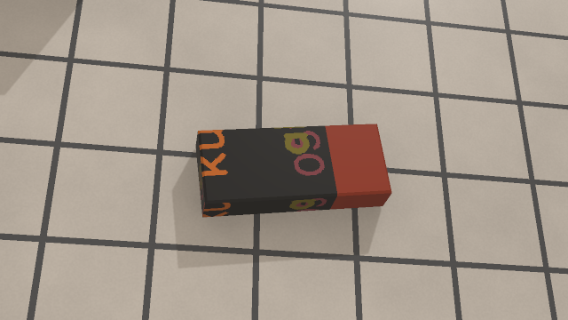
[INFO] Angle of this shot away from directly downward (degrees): 29
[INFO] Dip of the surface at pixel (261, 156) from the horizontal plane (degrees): 0
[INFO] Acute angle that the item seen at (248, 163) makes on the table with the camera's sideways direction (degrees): 8
